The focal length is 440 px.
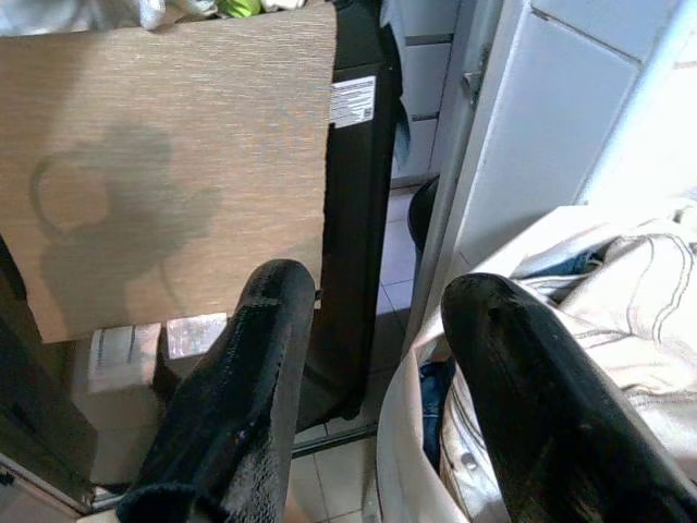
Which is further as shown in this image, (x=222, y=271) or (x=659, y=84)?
(x=222, y=271)

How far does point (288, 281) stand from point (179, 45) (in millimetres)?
333

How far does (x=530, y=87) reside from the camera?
14.01 inches

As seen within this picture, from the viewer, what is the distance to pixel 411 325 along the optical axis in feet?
2.289

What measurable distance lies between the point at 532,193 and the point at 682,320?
148 millimetres

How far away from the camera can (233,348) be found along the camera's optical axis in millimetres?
66

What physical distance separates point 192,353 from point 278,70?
33.6cm

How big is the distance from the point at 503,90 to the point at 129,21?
1.036 feet

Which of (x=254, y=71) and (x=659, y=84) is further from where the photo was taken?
(x=254, y=71)

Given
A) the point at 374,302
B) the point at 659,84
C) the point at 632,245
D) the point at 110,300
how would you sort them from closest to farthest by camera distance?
the point at 659,84, the point at 632,245, the point at 110,300, the point at 374,302

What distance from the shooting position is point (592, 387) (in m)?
0.061

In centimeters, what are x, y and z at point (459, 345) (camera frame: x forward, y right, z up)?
(9.7, 2.6, -2.0)

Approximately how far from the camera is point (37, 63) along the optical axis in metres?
0.329

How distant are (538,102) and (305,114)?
0.203 m

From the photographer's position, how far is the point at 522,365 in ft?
0.226

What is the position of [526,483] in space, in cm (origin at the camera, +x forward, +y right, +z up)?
(6.8, 2.9, -3.6)

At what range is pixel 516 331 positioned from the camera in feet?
0.236

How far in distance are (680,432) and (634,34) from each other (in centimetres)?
23.8

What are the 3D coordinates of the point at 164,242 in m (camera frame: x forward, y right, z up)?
(0.450, -0.186, 0.014)

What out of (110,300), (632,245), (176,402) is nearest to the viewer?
(176,402)

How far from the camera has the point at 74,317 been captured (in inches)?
18.98

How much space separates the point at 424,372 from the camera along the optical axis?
27.0cm

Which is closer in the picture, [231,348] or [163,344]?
[231,348]
